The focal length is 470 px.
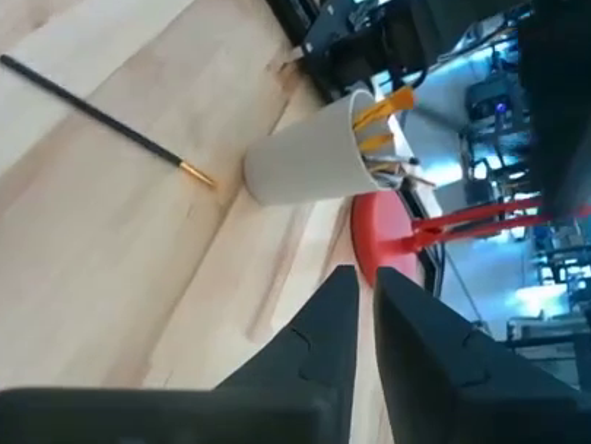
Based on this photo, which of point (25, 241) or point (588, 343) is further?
point (588, 343)

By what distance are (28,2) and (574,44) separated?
30.7cm

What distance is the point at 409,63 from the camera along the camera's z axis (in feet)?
1.75

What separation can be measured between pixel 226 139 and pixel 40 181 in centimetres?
17.6

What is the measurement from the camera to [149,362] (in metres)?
0.32

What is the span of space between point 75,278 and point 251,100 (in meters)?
0.26

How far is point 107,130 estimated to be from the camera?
0.33 meters

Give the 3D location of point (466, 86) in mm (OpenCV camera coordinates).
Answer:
(1968, -1548, 5346)

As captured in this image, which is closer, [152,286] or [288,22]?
[152,286]

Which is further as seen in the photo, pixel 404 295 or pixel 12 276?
pixel 12 276

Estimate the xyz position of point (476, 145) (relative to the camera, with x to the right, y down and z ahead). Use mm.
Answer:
(1946, -820, 4972)

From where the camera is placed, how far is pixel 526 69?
19.4 centimetres

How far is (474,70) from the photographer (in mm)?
5453

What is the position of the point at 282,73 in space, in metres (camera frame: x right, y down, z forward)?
(-0.013, -0.163, 0.530)

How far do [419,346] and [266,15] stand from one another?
51.9cm

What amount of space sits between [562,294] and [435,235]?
15.349 ft

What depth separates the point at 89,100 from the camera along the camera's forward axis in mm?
324

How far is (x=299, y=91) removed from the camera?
1.813 ft

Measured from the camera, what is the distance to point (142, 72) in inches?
14.38

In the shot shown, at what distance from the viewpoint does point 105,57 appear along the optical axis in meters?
0.34

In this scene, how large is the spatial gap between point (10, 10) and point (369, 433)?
1.639 feet

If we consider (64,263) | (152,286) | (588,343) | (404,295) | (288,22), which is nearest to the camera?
(404,295)

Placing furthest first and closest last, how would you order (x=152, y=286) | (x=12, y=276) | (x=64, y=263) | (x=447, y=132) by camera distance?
(x=447, y=132), (x=152, y=286), (x=64, y=263), (x=12, y=276)
